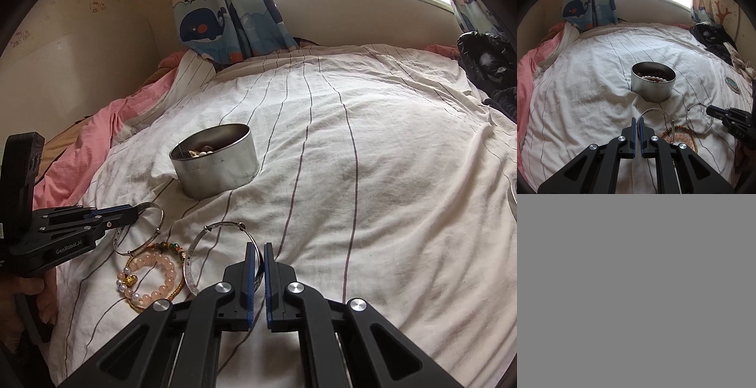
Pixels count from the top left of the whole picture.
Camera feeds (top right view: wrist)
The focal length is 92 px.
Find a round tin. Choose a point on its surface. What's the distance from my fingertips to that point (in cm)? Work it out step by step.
Where the fingertips would meet: pixel (635, 121), depth ≈ 13.1 cm
Round tin: pixel (653, 89), depth ≈ 16.5 cm
Forward = object depth − fingertip depth = 16.5 − 13.1 = 3.4 cm
Right of the fingertips ≈ 3.3 cm
Down from the fingertips ≈ -4.9 cm
Straight-line distance = √(forward² + right² + down²) = √(3.4² + 3.3² + (-4.9)²) = 6.8 cm
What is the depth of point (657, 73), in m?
0.229
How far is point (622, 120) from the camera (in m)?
0.149
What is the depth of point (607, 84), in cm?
17.9
